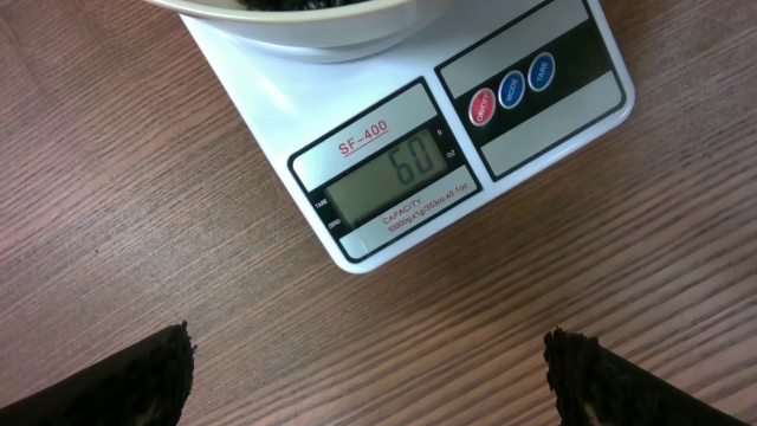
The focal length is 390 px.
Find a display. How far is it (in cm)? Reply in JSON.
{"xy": [406, 167], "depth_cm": 16.5}
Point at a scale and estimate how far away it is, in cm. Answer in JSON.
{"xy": [403, 131], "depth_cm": 16.2}
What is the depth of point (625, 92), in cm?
16.4
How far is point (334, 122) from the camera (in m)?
0.160
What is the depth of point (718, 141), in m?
0.181
